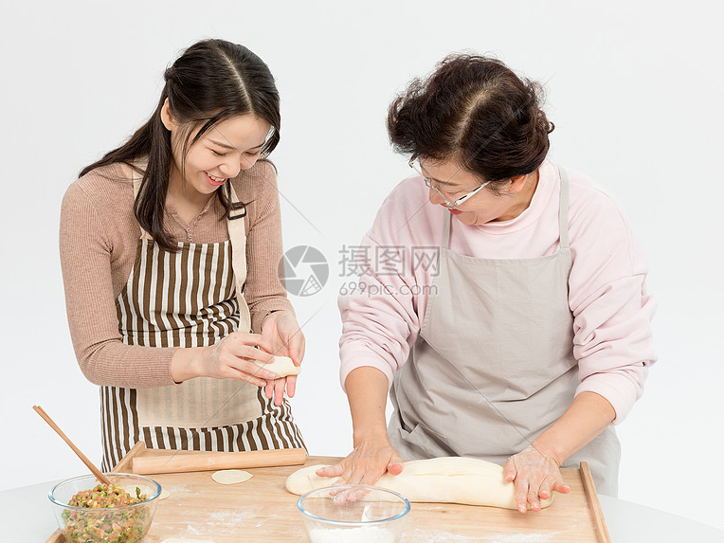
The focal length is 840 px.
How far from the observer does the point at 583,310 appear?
184cm

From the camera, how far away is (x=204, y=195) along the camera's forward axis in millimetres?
2063

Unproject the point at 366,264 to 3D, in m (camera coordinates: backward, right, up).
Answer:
(-2.00, 0.01, 0.02)

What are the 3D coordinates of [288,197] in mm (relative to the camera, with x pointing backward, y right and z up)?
(-2263, -198, 200)

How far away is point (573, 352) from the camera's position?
189cm

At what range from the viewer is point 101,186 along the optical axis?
1908 millimetres

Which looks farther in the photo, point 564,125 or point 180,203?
point 564,125

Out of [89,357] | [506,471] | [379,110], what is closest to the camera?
[506,471]

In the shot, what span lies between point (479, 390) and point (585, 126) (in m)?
2.41

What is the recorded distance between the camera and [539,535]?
57.2 inches

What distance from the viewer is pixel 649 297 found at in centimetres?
188

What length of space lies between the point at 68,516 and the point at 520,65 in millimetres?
2916

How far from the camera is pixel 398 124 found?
176 centimetres

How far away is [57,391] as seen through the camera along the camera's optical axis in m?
3.90

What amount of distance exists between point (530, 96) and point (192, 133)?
72cm

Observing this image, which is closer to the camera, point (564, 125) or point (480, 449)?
point (480, 449)

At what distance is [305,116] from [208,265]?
133 centimetres

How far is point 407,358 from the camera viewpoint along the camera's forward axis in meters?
1.99

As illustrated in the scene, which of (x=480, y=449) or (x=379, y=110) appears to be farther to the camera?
(x=379, y=110)

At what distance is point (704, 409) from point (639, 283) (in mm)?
2290

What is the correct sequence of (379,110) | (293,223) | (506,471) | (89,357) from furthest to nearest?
(379,110), (293,223), (89,357), (506,471)

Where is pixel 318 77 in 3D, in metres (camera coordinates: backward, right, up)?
(-3.76, -0.19, 0.87)

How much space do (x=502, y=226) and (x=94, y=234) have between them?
2.99 ft
